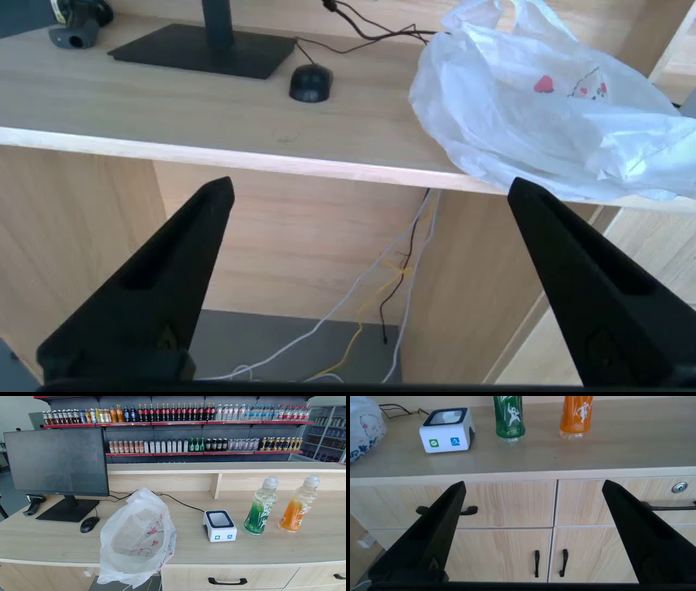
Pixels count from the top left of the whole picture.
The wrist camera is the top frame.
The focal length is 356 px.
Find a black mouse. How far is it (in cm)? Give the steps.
Pixel: (310, 80)
Edges: (290, 83), (331, 83)
Span in the image = 331 − 290 = 41 px
Real span ≈ 4.7 cm
Depth = focal length × real span / span in the image = 356 × 4.7 / 41 = 40.8 cm
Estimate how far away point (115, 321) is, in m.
0.070
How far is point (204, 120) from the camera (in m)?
0.353
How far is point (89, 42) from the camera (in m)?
0.489
